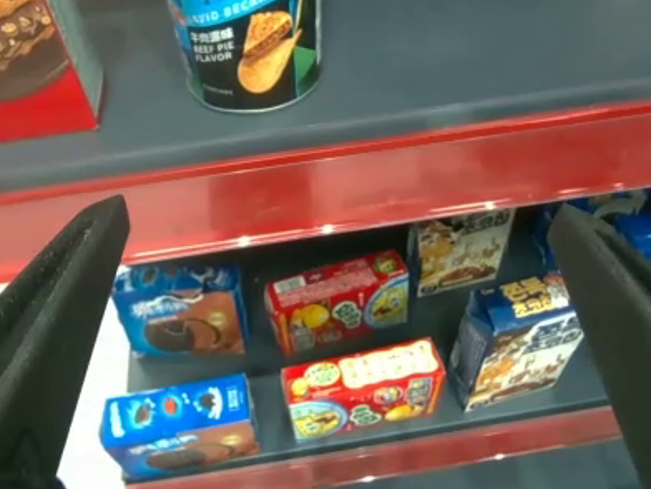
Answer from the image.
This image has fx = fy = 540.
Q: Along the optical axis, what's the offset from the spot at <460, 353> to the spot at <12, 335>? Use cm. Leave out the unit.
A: -46.9
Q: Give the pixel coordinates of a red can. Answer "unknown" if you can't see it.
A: unknown
